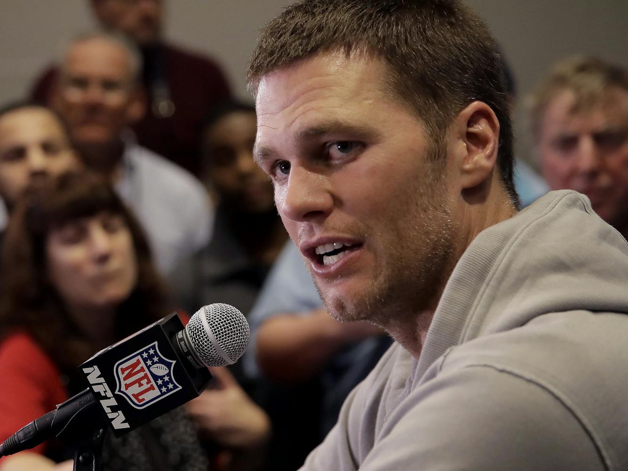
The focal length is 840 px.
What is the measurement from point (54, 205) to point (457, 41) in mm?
1771

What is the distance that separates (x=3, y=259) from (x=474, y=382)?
217 centimetres

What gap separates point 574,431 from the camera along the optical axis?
0.99 meters

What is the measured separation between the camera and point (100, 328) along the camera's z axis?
2.72 metres

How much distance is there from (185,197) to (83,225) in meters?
1.22

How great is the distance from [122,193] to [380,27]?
8.66ft

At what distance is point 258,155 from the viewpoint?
146 centimetres

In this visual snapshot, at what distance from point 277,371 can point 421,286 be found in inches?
59.4

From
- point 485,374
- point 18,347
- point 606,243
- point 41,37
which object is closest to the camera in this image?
point 485,374

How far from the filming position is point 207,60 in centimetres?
464

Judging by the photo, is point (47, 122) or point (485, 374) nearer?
point (485, 374)

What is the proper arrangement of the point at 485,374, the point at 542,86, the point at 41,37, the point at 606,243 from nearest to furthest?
the point at 485,374 < the point at 606,243 < the point at 542,86 < the point at 41,37

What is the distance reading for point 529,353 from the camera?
1024 mm

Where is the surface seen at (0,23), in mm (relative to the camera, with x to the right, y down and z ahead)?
(-1936, -1308, 5160)

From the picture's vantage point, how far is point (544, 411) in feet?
3.22

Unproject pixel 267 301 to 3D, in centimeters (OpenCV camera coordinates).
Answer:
(-16, 23, 296)

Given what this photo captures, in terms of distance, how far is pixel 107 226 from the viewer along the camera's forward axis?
111 inches

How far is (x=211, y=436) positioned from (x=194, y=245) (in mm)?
1508

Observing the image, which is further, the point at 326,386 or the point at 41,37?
the point at 41,37

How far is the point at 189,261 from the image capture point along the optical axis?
11.2 ft

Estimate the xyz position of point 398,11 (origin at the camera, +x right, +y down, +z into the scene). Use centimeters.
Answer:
(14, -38, 141)

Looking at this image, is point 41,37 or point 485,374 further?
point 41,37

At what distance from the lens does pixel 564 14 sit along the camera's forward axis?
560 cm
